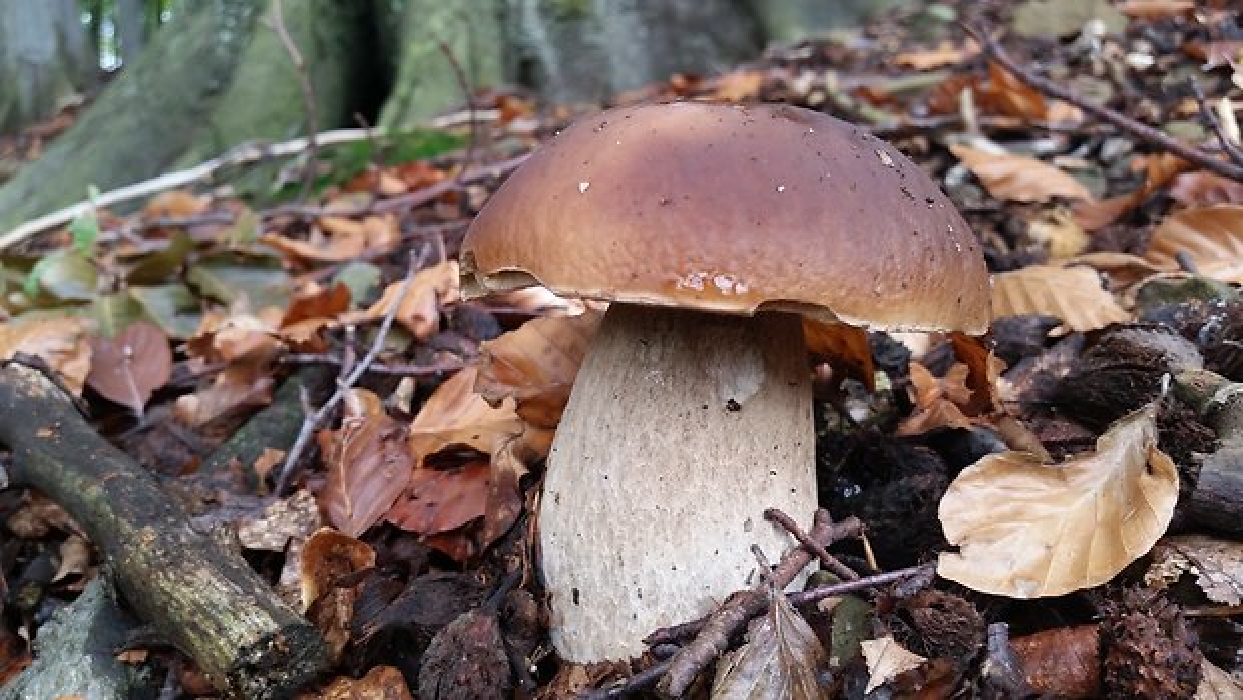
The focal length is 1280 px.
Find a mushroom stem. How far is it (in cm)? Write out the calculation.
Pixel: (672, 472)
Opposite edges: (576, 660), (760, 315)
Size in the image = sqrt((760 - 576)**2 + (660 - 315)**2) = 391 px
True size ~ 10.1 cm
Depth = focal length * true size / size in the image = 1280 * 10.1 / 391 = 33.1 cm
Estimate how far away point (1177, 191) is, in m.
0.485
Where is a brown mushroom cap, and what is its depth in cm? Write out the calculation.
Pixel: (734, 219)
Opposite edges: (494, 199), (979, 247)
Size in the image = sqrt((979 - 494)**2 + (247 - 199)**2) = 487 px
True size ~ 11.1 cm
Depth = focal length * true size / size in the image = 1280 * 11.1 / 487 = 29.2 cm
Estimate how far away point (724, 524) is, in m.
0.324
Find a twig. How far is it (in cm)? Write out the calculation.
Pixel: (343, 386)
Opposite edges: (275, 494), (418, 261)
Size in the image = sqrt((418 - 275)**2 + (494 - 261)**2) = 273 px
True size ~ 9.0 cm
Depth = focal length * true size / size in the image = 1280 * 9.0 / 273 = 42.2 cm
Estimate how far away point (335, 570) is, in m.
0.360
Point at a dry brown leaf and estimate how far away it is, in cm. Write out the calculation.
Pixel: (1059, 514)
Opposite edges: (939, 562), (1177, 472)
Size in the image = sqrt((1177 - 939)**2 + (562 - 472)**2) = 254 px
True size ~ 6.1 cm
Depth = focal length * true size / size in the image = 1280 * 6.1 / 254 = 30.7 cm
